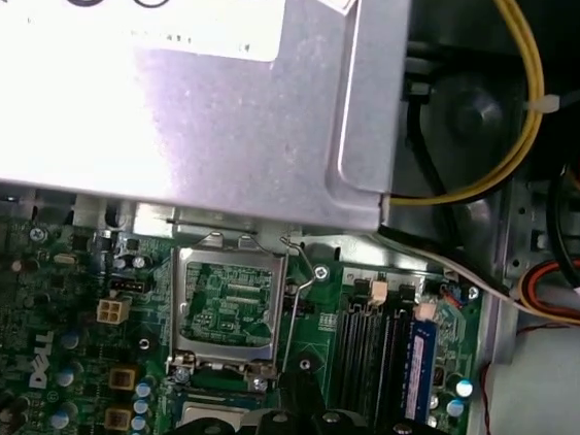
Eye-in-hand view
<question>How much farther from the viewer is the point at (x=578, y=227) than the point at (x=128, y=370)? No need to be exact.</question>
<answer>3 centimetres</answer>
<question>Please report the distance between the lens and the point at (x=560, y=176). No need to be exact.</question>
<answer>14 centimetres</answer>
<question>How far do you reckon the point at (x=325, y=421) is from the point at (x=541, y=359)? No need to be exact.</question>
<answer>16 centimetres</answer>
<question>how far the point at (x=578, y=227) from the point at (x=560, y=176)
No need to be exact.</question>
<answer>9 centimetres</answer>
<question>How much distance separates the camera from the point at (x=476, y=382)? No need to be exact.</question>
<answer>20 centimetres</answer>
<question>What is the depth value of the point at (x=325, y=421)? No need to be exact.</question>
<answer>11 centimetres</answer>
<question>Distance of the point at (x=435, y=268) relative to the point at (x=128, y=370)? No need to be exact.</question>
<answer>15 centimetres</answer>
